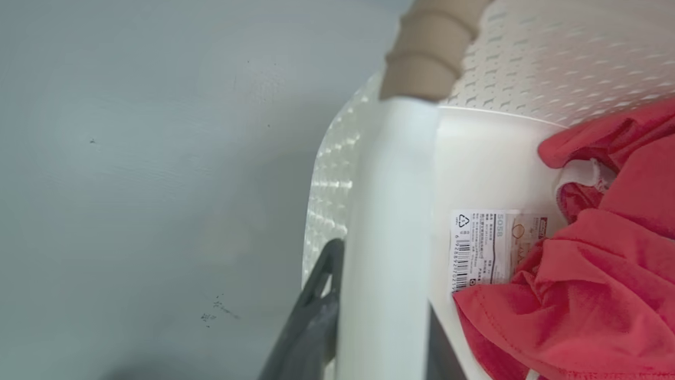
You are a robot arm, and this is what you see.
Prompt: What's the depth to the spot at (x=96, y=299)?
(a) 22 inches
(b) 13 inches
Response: b

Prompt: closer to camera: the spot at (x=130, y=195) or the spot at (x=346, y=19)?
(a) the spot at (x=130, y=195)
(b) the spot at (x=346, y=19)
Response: a

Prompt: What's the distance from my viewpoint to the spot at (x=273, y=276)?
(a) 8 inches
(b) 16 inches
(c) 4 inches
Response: b

